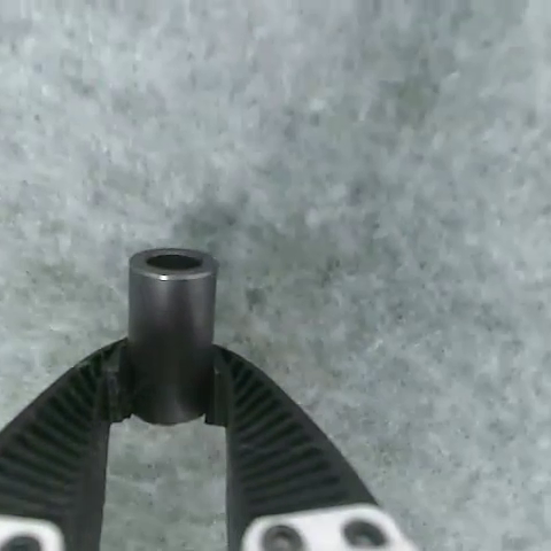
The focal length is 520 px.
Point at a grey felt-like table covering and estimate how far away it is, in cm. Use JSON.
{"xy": [377, 138], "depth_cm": 13.4}
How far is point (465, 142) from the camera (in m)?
0.137
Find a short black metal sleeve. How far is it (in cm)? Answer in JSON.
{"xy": [172, 323], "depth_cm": 11.1}
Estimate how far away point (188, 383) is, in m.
0.117
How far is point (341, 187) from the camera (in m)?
0.135
